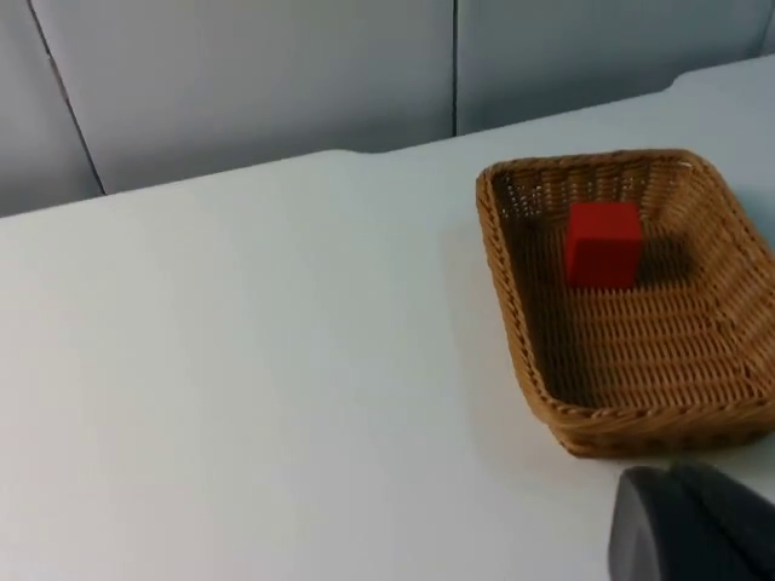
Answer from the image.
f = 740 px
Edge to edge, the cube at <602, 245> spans 5.8cm.
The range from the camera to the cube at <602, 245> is 58.1cm.
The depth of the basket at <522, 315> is 51.8cm.
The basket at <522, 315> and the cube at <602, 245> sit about 11.0cm from each other.
